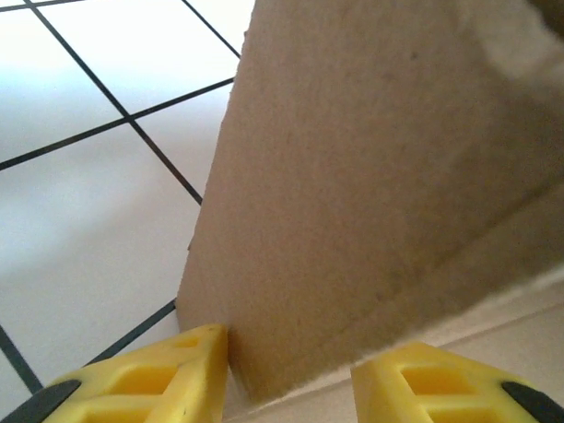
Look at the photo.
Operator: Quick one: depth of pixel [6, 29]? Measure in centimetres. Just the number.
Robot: 20.6
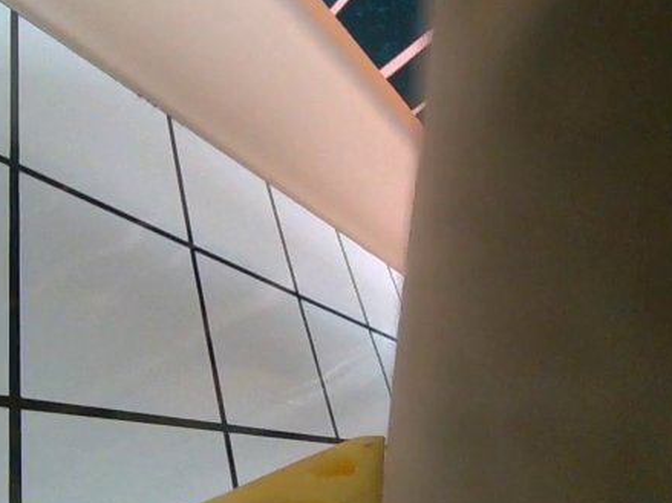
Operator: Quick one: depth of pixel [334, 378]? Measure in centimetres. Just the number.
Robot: 39.2
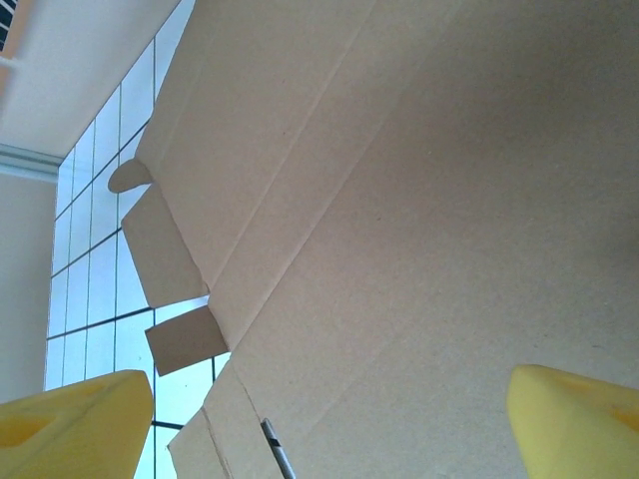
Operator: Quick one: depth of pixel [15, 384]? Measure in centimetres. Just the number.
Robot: 63.6
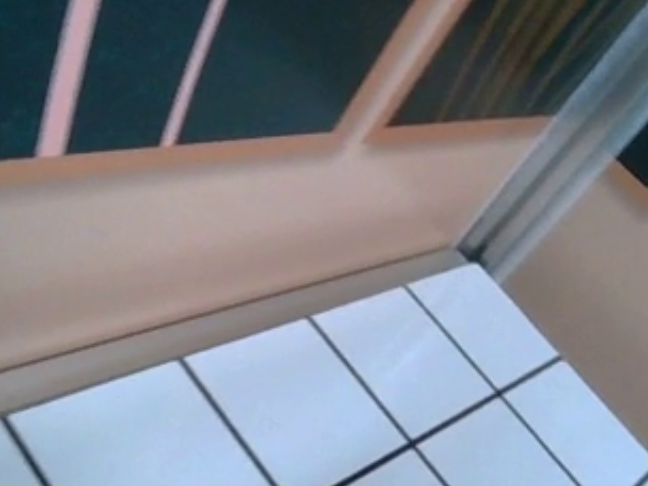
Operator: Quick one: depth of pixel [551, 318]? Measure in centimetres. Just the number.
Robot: 68.4
